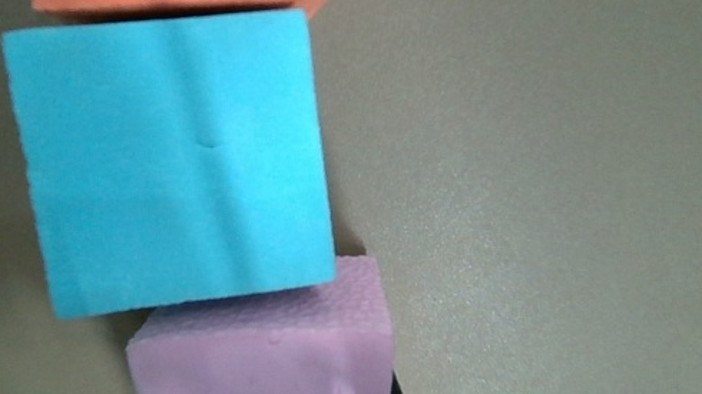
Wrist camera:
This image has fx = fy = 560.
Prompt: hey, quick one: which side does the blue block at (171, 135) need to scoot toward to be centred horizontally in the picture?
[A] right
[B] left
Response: A

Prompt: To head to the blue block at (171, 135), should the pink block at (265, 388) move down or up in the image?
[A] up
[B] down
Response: A

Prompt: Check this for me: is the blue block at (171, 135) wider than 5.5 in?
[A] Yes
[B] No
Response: B

